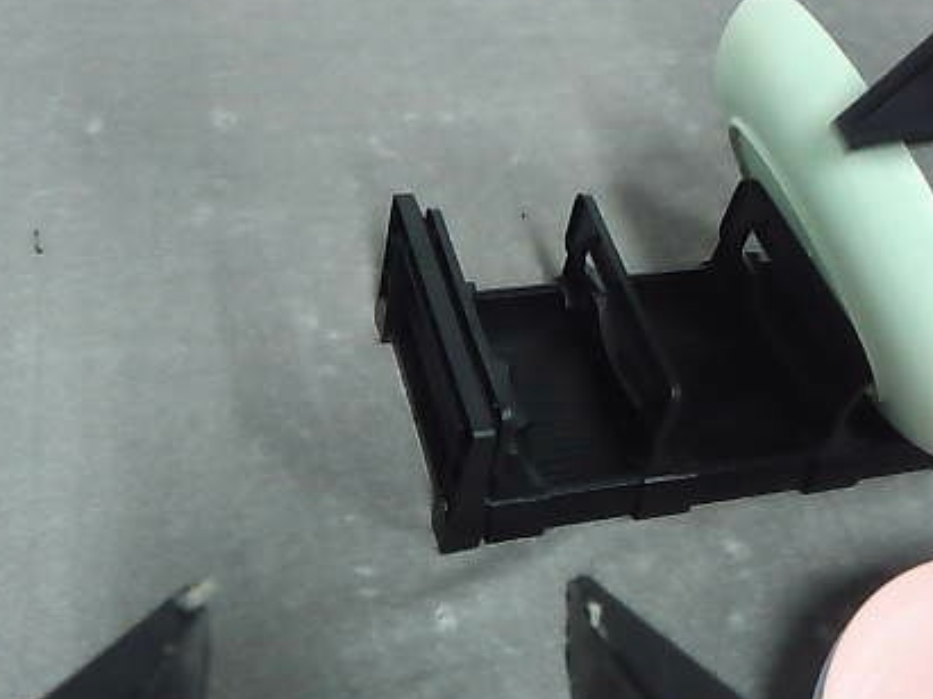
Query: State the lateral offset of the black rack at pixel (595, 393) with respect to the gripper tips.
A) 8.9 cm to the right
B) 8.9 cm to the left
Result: A
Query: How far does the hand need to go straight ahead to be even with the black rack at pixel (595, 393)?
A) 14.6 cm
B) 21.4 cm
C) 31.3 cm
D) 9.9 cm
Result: C
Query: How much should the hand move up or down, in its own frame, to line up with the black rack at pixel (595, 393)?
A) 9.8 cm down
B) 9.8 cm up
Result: A
